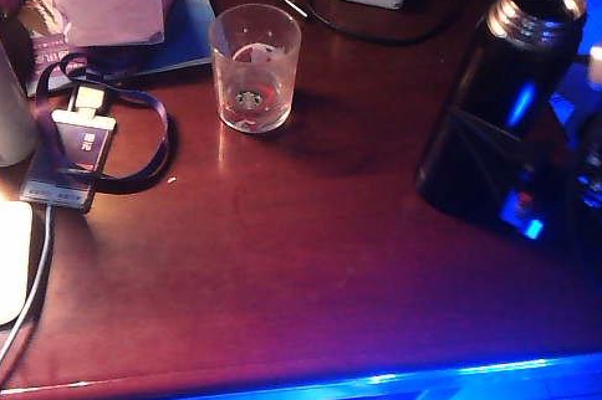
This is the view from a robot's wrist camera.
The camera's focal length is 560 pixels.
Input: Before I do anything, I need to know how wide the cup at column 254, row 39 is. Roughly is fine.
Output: 71 mm
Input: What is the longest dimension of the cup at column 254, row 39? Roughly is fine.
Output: 114 mm
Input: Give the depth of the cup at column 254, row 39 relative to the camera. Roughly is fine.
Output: 519 mm
